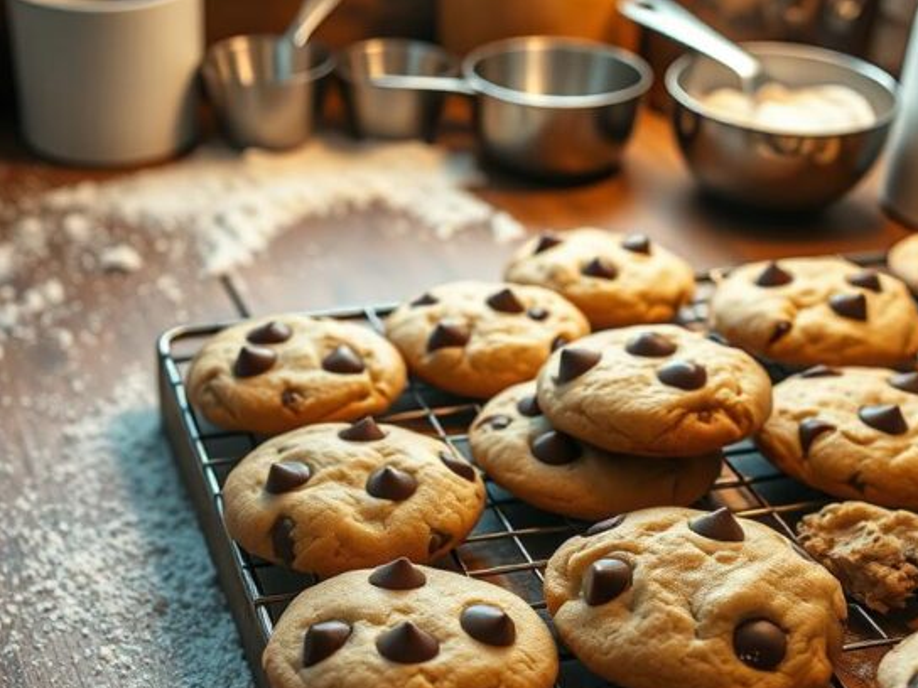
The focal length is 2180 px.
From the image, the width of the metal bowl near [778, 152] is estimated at 0.088 m.
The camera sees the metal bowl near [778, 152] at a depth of 0.890 m.
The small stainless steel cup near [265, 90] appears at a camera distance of 0.962 m.
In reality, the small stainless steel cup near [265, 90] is 0.056 m wide.
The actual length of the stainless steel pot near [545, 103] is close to 0.117 m.
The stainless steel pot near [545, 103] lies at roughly 0.930 m from the camera.
